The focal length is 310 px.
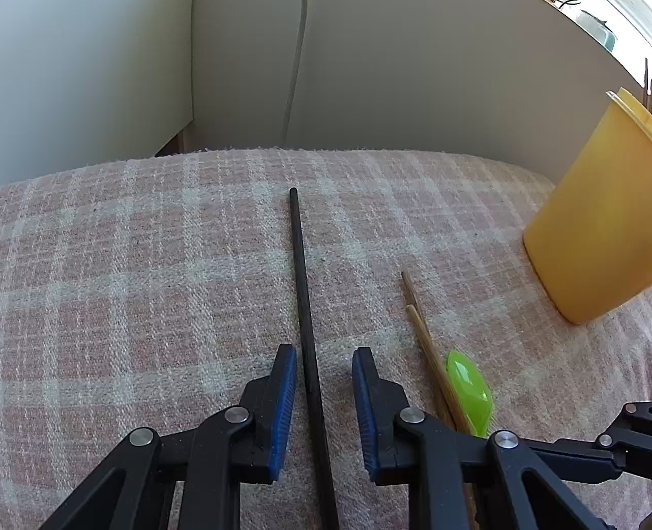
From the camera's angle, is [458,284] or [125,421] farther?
[458,284]

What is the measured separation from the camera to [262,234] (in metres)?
0.141

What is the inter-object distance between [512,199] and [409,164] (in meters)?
0.093

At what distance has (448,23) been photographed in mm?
216

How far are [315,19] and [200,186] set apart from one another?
0.237 meters

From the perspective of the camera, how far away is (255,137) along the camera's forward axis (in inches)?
14.95

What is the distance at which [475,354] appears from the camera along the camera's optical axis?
5.14 inches

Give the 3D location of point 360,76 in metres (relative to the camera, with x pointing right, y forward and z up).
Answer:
(0.037, 0.287, 0.200)

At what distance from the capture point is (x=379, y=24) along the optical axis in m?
0.238

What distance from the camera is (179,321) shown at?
11.0 centimetres

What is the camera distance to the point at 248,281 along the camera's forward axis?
0.127 m

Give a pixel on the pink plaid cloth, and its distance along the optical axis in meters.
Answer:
[117,286], 0.111 meters

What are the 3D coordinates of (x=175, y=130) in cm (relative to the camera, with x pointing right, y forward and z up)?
(-20.6, 36.9, 18.7)

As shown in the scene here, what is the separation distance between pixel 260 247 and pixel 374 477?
0.103 meters

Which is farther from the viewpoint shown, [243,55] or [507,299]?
[243,55]

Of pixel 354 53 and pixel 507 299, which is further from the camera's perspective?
pixel 354 53

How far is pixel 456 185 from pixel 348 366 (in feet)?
0.502

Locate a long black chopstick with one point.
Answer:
(303, 281)

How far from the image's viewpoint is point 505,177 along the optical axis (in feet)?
0.768

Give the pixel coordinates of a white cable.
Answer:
[296, 57]
